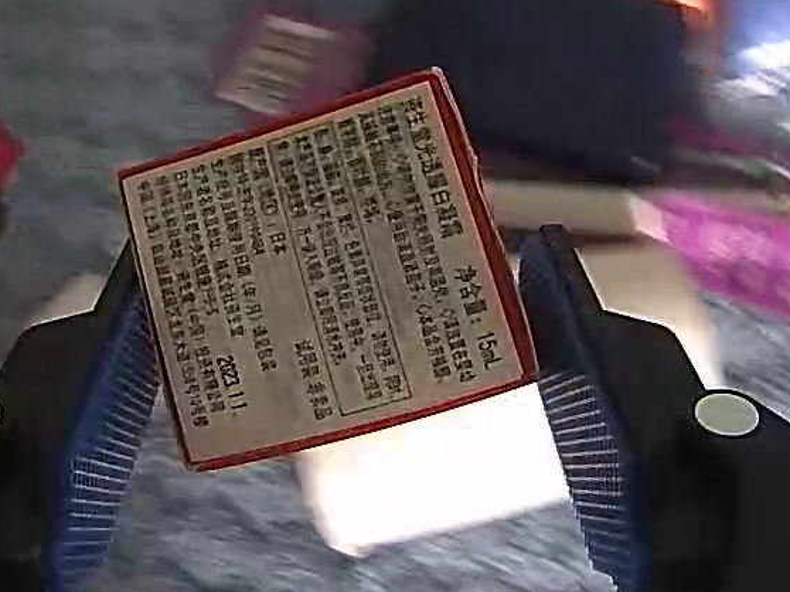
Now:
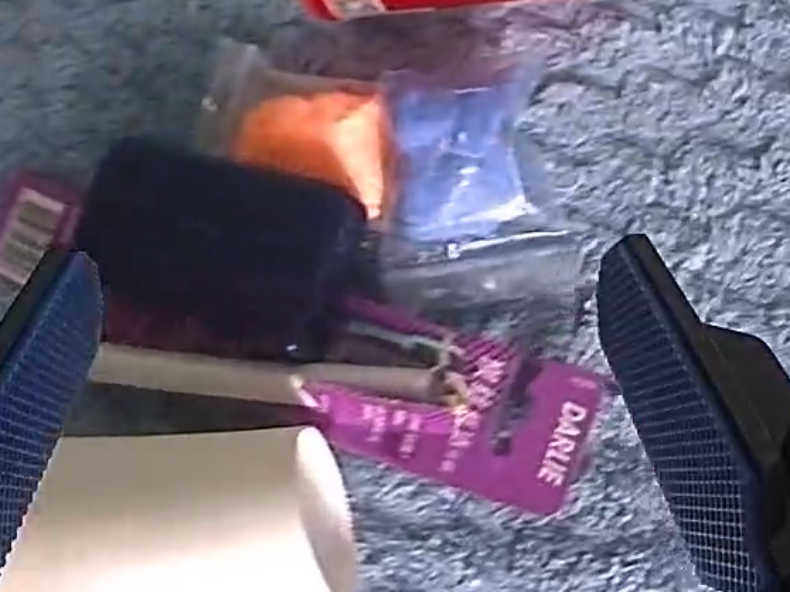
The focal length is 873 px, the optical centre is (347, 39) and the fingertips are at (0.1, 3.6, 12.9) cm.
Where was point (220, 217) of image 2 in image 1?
[554, 34]
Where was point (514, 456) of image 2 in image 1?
out of view
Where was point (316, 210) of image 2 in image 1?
[651, 29]
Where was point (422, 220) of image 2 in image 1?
[749, 50]
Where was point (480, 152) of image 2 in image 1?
out of view
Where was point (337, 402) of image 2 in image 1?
[680, 227]
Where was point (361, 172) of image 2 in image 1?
[686, 0]
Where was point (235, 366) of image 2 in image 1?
[569, 189]
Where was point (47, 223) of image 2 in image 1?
[301, 49]
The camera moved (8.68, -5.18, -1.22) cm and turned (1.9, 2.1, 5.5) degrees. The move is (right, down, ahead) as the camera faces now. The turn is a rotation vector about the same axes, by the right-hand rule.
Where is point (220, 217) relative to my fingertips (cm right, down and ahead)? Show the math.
Match in image 1: (554, 34)
Lens distortion: small
Corrected for the turn = (554, 34) rotated by (-1.9, -2.1, -5.5) degrees = (520, 45)
Disparity in x = 520 - 220 = 300 px
Pixels from centre = 520 - 347 = 173 px
Depth = (focal length * move right - pixels from centre * move ahead) / disparity = (873 * 8.68 - 173 * (-1.22)) / 300 = (7577.64 - (-211.06)) / 300 = 7788.7 / 300 = 26.0 cm
Right of the camera: about -3.9 cm
Down from the camera: about 5.4 cm
Offset = (right, down, depth) - fingertips = (-3.9, 5.4, 26.0) - (0.1, 3.6, 12.9) = (-4.0, 1.8, 13.1) cm
Between the fingers? no
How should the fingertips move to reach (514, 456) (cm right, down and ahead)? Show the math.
Match in image 1: out of view, so can't triangulate
Estimated depth: about 20.9 cm
Right of the camera: about 4.4 cm
Down from the camera: about 11.0 cm
Offset = (right, down, depth) - fingertips = (4.4, 11.0, 20.9) - (0.1, 3.6, 12.9) = (4.3, 7.4, 8.0) cm
Between the fingers? no
